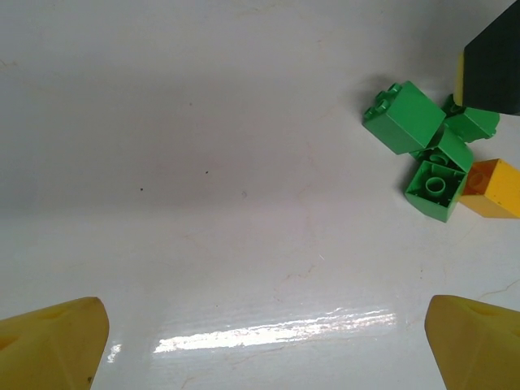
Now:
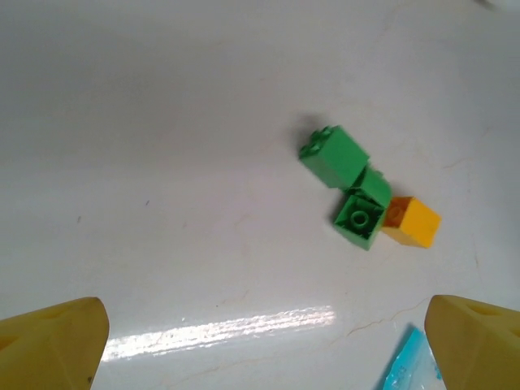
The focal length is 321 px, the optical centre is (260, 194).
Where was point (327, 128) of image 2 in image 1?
[395, 86]
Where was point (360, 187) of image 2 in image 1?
[437, 146]
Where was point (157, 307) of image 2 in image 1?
[219, 281]
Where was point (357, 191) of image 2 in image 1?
[433, 153]
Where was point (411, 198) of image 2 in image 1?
[497, 161]
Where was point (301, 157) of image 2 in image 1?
[366, 120]
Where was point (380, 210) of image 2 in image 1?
[461, 175]
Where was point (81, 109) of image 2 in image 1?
[138, 80]
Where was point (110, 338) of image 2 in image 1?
[174, 312]
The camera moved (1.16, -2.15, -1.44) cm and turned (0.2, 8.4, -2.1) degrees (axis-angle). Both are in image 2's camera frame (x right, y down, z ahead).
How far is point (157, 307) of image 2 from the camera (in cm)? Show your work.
Match in image 1: (219, 281)
Lens distortion: small
Without the rotation = (219, 281) rotated by (-0.2, -8.4, 2.1) degrees = (167, 282)
Parallax in y = 282 - 307 = -25 px
Pixels from centre = 282 - 194 = 88 px
Depth = (focal length × move down - pixels from centre × move ahead) / parallax = (321 × (-2.15) - 88 × (-1.44)) / (-25) = (-690.15 - (-126.72)) / (-25) = -563.43 / (-25) = 22.5 cm
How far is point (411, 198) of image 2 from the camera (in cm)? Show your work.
Match in image 1: (497, 161)
Lens distortion: small
Without the rotation = (497, 161) rotated by (-0.2, -8.4, 2.1) degrees = (432, 172)
Parallax in y = 172 - 198 = -26 px
Pixels from centre = 172 - 194 = -22 px
Depth = (focal length × move down - pixels from centre × move ahead) / parallax = (321 × (-2.15) - (-22) × (-1.44)) / (-26) = (-690.15 - 31.68) / (-26) = -721.83 / (-26) = 27.8 cm
